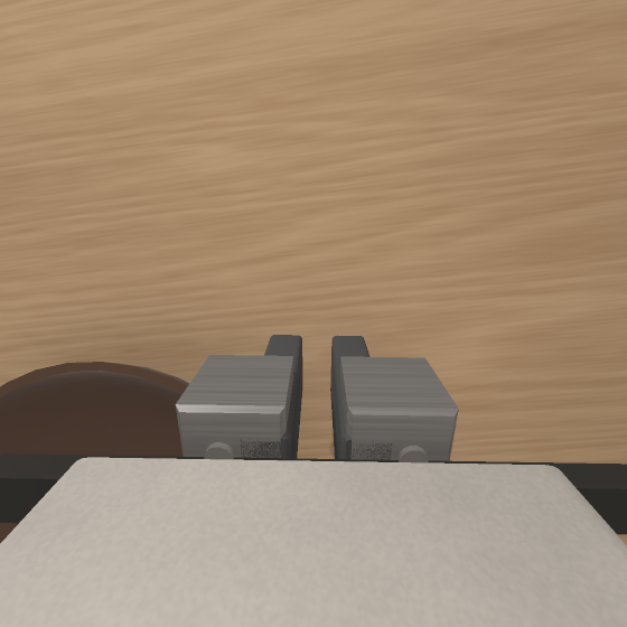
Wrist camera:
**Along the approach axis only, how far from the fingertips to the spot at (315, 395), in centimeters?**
Roughly 1.6cm.

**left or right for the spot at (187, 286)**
Left.

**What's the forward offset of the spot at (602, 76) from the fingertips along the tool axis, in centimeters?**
Roughly 3.4cm.

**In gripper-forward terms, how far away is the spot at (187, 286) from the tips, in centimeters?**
Roughly 2.7cm.

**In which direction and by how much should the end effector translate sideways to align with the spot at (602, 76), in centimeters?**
Right 9.7cm.

